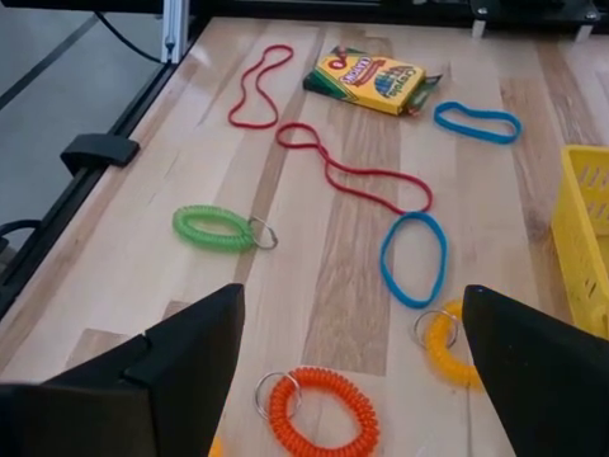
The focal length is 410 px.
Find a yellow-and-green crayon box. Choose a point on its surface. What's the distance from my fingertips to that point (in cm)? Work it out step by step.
Where the fingertips would meet: pixel (354, 300), depth: about 10.9 cm
Yellow-and-green crayon box: pixel (372, 81), depth: about 37.4 cm
Forward = object depth - fingertip depth = 37.4 - 10.9 = 26.5 cm
Right of the fingertips: about 4.2 cm
Down from the fingertips: about -15.3 cm
Distance = sqrt(forward^2 + right^2 + down^2) = sqrt(26.5^2 + 4.2^2 + (-15.3)^2) = 30.9 cm
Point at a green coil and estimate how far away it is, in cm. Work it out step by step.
Location: (197, 213)
Edge pixels: (173, 222), (252, 233)
Size in pixels = sqrt((252 - 173)^2 + (233 - 222)^2) = 80 px
True size: about 5.6 cm
Distance from the camera = focal length * true size / size in pixels = 410 * 5.6 / 80 = 28.7 cm
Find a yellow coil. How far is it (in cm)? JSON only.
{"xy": [459, 373], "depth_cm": 21.5}
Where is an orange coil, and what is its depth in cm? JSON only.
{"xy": [316, 378], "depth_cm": 21.6}
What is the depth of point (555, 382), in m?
0.07
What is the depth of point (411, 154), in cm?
33.0
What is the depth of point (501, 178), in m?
0.31
